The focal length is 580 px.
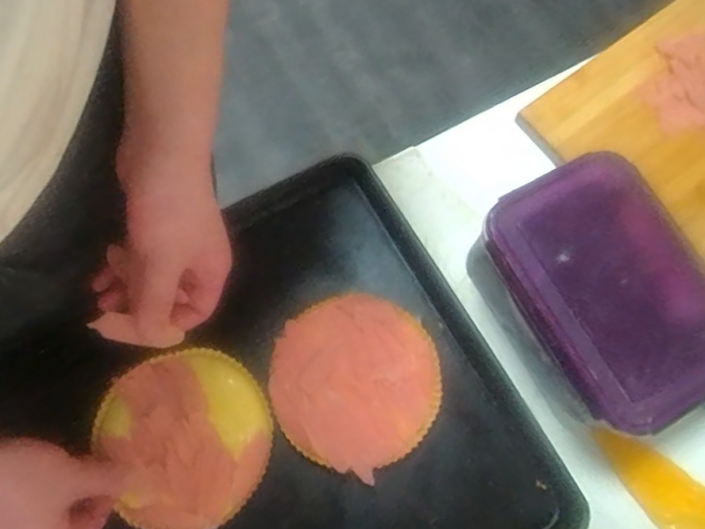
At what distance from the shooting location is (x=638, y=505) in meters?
0.519

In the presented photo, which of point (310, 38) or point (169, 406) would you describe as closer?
point (169, 406)

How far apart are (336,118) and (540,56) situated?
59.8cm

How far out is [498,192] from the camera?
68.7 centimetres

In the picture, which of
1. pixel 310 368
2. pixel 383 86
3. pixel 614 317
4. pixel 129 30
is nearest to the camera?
pixel 129 30

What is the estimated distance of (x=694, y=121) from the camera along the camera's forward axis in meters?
0.628

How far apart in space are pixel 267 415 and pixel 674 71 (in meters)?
0.561

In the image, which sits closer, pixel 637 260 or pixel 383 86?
pixel 637 260

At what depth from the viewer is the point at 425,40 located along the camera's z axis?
167.9 cm

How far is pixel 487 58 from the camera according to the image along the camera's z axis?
1.664 metres

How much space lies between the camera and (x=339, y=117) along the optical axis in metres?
1.606

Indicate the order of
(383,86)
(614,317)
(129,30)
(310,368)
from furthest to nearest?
(383,86) → (310,368) → (614,317) → (129,30)

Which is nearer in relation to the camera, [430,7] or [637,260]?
[637,260]

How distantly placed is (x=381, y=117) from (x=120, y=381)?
1.260m

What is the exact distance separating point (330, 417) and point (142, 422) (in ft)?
0.520

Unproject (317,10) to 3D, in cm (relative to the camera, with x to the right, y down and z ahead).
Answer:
(-10.5, -75.2, 173.2)

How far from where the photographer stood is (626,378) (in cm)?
44.0

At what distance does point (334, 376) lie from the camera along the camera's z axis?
512mm

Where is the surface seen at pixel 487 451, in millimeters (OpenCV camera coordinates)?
(120, 167, 524)

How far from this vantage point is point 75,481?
410 millimetres

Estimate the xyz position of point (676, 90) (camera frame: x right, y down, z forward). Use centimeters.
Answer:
(35.0, -18.7, 63.6)

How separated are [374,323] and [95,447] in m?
0.257

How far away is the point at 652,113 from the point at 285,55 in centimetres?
123.2
